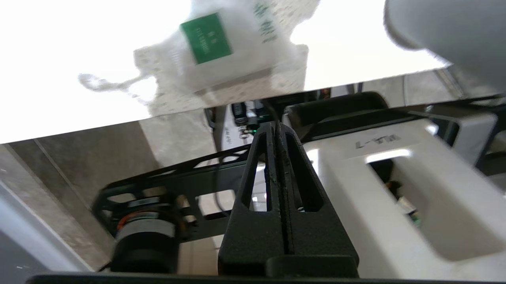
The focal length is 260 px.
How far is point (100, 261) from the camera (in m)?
0.75
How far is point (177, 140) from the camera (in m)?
1.26
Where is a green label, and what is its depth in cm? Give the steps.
Position in the image: (202, 30)
Opposite edges: (198, 18), (213, 59)
Size in pixels = sqrt((213 - 198)^2 + (59 - 18)^2) = 44 px
Physical size: about 2.7 cm
Distance from the camera = focal length * physical size / size in pixels = 260 * 2.7 / 44 = 16.0 cm
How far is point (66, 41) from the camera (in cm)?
17.0
